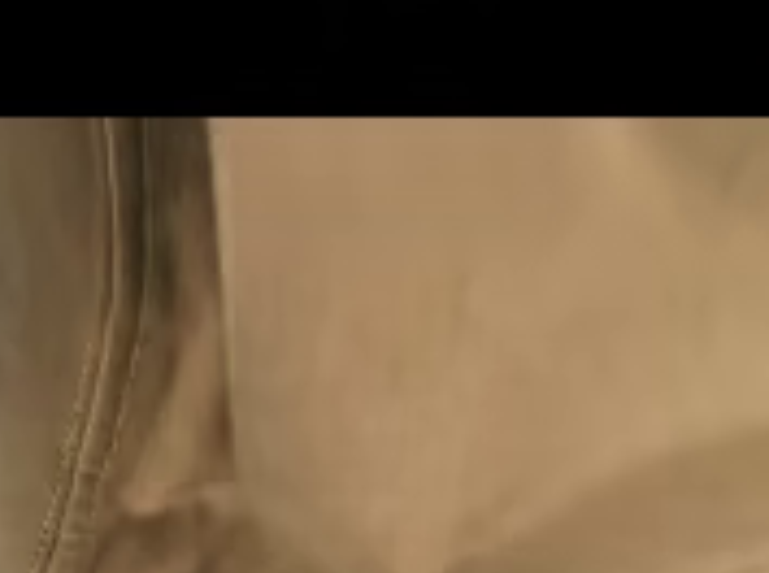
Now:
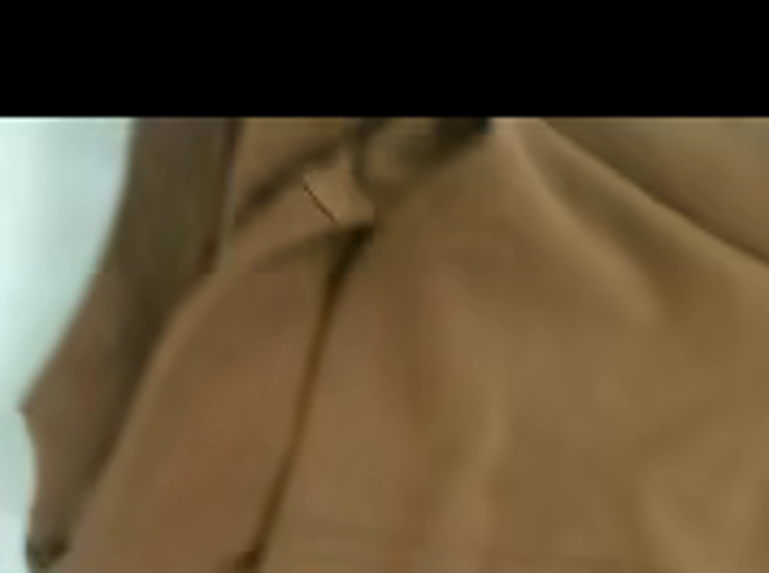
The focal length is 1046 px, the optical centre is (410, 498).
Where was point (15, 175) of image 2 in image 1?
out of view
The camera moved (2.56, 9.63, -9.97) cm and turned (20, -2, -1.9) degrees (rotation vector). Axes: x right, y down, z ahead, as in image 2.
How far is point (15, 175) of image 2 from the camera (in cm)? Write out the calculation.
Match in image 1: out of view, so can't triangulate
Depth by eye ≈ 27.3 cm
